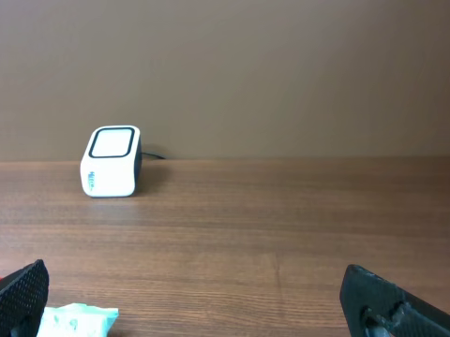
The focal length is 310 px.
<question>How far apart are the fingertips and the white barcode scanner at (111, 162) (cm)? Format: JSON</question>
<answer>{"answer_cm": 42.3}</answer>
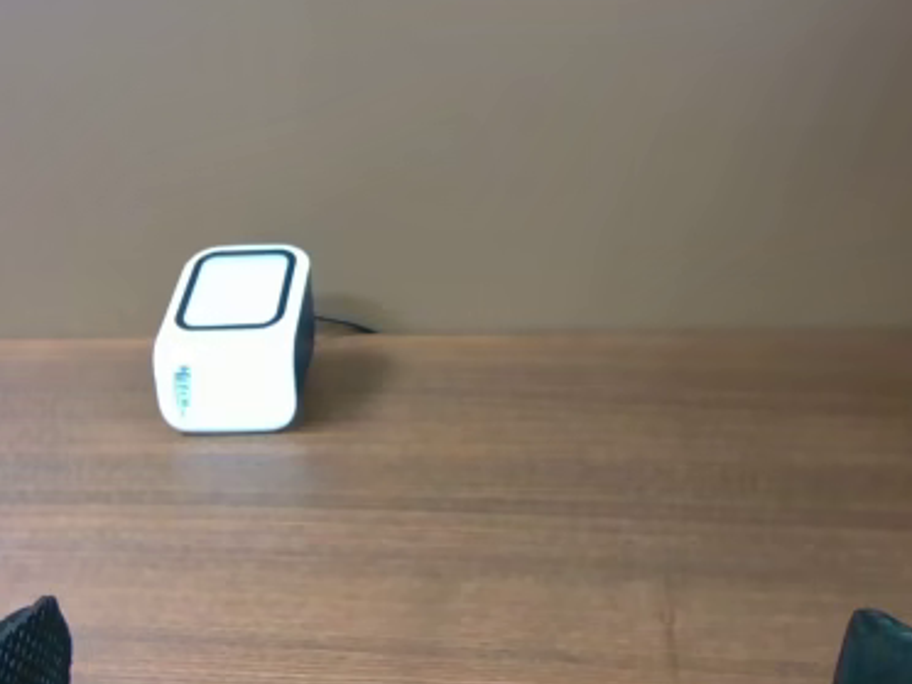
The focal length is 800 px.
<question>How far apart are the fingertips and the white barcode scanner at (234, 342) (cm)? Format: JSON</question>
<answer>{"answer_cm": 42.3}</answer>
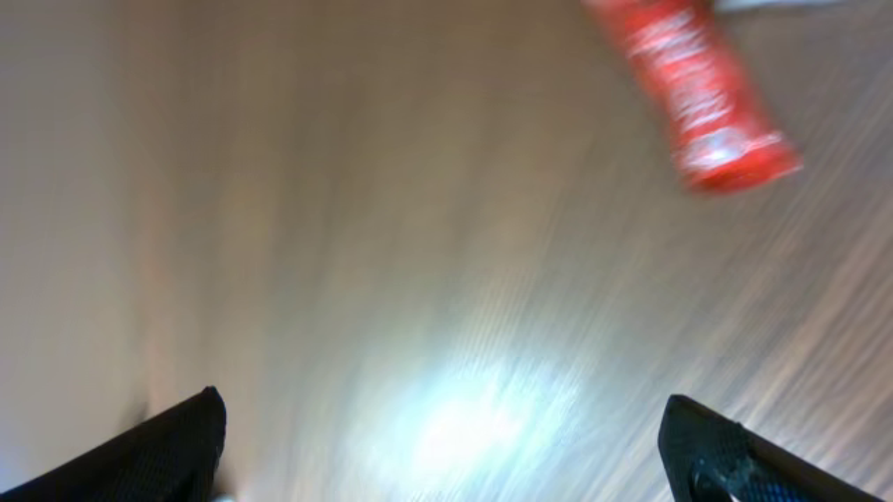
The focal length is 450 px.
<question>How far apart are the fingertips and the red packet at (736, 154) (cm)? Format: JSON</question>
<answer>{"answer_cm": 17.5}</answer>
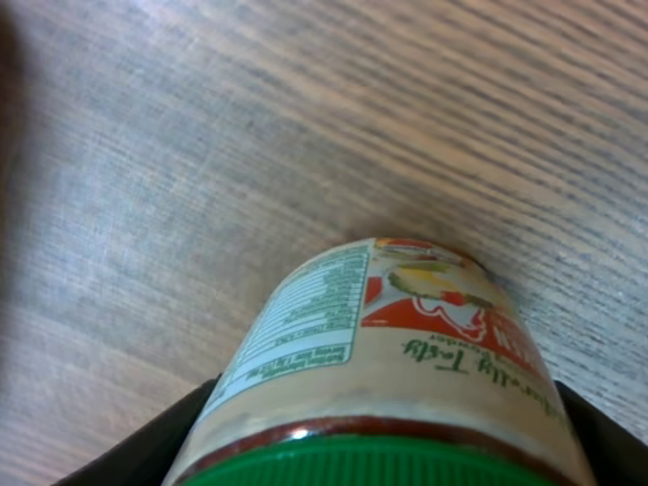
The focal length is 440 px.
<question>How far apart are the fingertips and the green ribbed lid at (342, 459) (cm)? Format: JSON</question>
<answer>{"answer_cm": 4.5}</answer>
